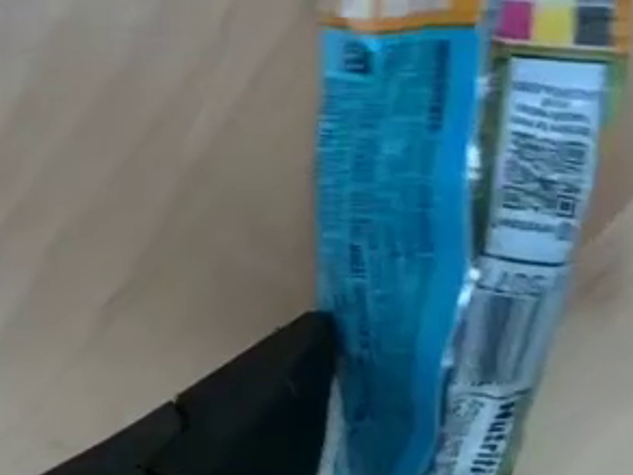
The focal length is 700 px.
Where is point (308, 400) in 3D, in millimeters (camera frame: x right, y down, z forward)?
(-1, 21, 93)

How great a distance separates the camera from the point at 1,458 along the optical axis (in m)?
0.115

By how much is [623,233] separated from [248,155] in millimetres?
60

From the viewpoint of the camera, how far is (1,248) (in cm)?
10.5

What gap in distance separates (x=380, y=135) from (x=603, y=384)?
61 mm

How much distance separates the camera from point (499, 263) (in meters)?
0.089

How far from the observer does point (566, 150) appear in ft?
0.296

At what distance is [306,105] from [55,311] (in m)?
0.047

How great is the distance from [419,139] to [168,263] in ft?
0.138

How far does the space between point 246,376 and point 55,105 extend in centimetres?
4.6

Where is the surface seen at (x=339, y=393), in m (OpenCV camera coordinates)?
(0.004, 0.022, 0.103)

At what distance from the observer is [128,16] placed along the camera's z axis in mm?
96

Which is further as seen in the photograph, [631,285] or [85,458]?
[631,285]

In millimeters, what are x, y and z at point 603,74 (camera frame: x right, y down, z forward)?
(40, -22, 91)

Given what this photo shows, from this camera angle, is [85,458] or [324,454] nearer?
[85,458]

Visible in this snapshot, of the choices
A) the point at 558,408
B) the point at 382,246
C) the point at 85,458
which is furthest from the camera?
the point at 558,408

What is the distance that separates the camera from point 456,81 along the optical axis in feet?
0.280

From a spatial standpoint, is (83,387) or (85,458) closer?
(85,458)

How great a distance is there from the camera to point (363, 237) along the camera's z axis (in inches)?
3.74

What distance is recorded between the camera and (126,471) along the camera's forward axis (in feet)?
0.211

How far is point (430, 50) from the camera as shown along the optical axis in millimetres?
87

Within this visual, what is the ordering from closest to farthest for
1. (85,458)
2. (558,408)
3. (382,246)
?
(85,458) < (382,246) < (558,408)
